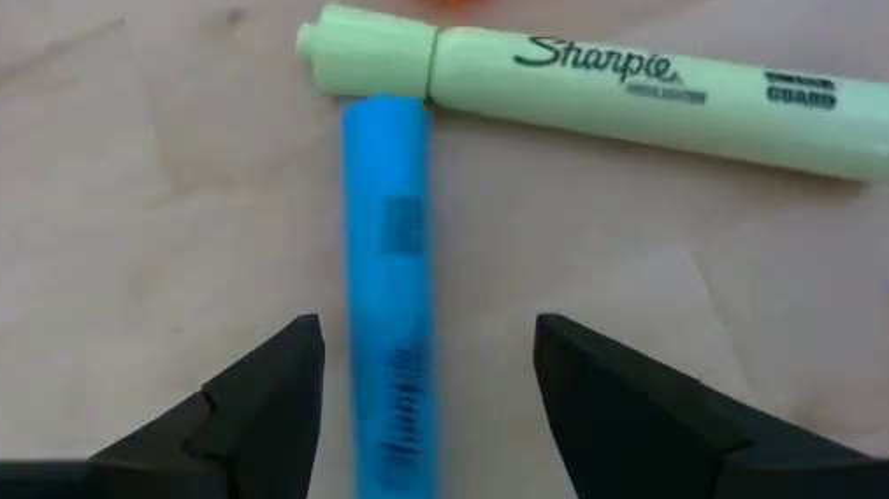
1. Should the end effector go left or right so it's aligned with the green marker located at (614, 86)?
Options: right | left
right
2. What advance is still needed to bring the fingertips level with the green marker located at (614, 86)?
0.7 in
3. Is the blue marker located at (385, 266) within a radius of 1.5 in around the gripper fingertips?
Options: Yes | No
Yes
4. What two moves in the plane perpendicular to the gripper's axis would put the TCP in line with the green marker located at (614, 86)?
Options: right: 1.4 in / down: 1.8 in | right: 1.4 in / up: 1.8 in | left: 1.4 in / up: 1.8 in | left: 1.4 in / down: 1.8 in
right: 1.4 in / up: 1.8 in
